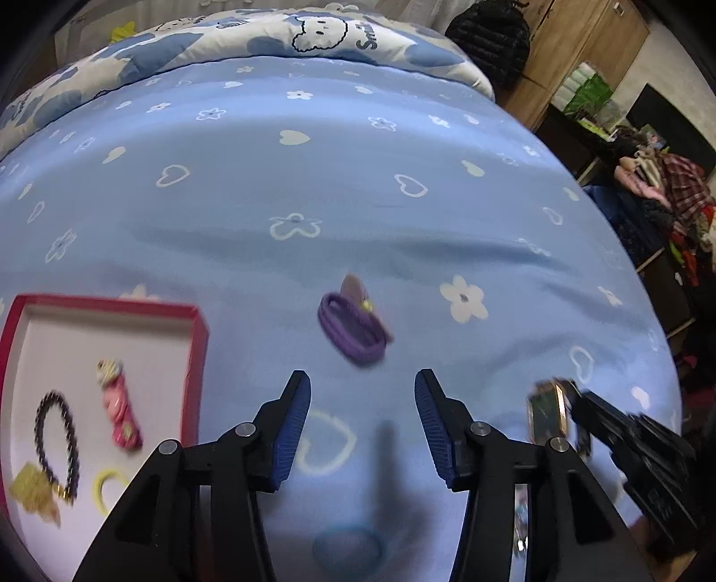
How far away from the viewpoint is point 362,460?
0.13 metres

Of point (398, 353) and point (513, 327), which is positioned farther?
point (513, 327)

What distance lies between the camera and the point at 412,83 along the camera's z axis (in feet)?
1.72

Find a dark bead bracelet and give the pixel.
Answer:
(56, 441)

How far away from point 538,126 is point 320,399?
2.01m

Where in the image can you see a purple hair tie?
[354, 329]

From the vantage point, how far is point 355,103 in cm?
35.0

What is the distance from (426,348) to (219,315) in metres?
0.13

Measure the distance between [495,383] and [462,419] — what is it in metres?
0.10

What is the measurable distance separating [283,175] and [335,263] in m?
0.11

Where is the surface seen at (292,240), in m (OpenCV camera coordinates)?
(-0.050, -0.047, 0.189)

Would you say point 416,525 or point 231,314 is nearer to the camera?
point 416,525

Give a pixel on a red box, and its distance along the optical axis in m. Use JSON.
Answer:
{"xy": [197, 349], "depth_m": 0.125}

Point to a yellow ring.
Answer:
(108, 486)

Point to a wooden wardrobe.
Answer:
(577,48)

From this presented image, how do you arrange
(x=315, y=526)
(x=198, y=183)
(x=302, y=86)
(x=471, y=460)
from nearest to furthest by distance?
1. (x=471, y=460)
2. (x=315, y=526)
3. (x=198, y=183)
4. (x=302, y=86)

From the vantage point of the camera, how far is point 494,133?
45.1cm

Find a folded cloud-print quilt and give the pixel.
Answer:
[269, 40]

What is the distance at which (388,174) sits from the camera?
0.26 metres

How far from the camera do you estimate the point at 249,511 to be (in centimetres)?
4.7

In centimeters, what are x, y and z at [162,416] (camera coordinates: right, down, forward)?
(-10.9, 6.0, 11.3)

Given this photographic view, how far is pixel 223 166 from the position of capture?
0.702 feet

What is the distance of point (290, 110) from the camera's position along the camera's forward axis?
0.29 m
